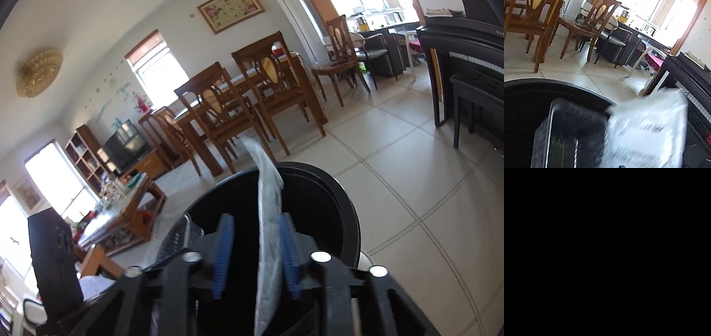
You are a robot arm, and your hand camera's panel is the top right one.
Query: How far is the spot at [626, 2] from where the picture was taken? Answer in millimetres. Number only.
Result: 3880
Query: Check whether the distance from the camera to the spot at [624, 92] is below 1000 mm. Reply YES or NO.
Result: NO
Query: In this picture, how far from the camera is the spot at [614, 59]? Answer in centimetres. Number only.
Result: 301.1
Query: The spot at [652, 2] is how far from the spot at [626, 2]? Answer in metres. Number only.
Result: 0.852
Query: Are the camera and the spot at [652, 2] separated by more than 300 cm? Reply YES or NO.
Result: YES
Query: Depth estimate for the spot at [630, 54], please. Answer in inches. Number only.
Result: 125.2
